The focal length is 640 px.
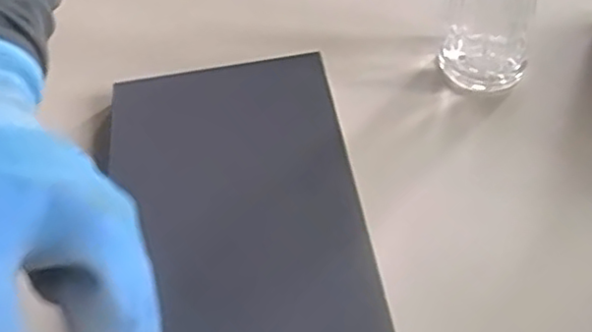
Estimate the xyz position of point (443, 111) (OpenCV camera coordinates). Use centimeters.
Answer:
(11.2, -4.2, 47.7)

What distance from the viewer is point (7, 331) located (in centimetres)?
21.5

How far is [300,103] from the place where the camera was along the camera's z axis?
452mm

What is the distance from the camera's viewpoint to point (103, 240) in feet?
0.759

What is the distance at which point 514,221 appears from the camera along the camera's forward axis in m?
0.428

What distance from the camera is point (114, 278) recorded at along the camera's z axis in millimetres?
233

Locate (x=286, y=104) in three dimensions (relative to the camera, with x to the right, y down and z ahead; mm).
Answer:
(-6, -44, 454)

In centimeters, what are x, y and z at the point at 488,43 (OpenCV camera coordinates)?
(14.6, -9.3, 46.9)

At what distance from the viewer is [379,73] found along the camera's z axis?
0.514 metres

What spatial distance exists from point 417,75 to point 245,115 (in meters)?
0.143

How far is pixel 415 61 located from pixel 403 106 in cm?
4.5

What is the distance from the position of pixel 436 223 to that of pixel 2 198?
29.1 cm

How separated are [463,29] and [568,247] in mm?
170

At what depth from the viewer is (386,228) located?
0.439 m

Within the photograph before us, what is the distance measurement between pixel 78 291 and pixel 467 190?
292 mm

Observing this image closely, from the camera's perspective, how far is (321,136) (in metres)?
0.439

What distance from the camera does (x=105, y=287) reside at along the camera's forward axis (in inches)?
9.01
